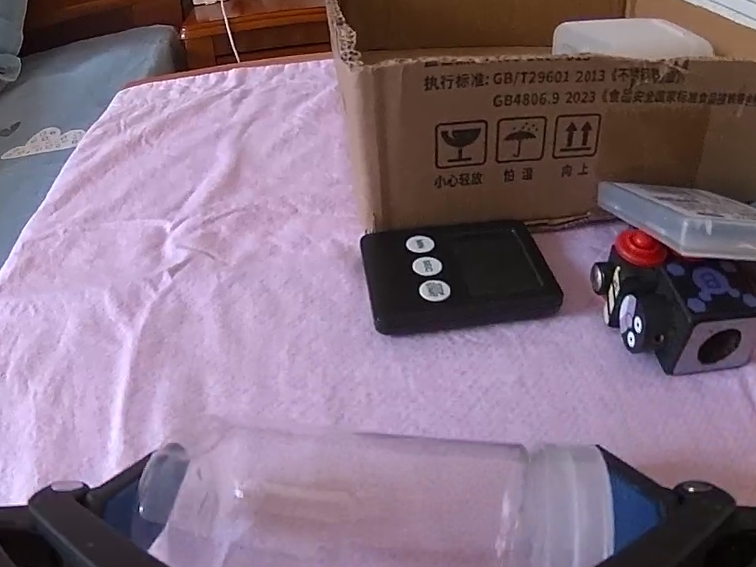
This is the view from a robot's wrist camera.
- How far away from the viewer does the dark cube toy located at (699, 314) sit? Roughly is fine.
- The camera is 6 inches from the dark cube toy located at (699, 314).
- Looking at the black timer located at (448, 276), how wide is it? Roughly is fine.
- Just about 3 inches.
- Depth of the white container located at (612, 36) from the viewer? Roughly is fine.
- Roughly 11 inches.
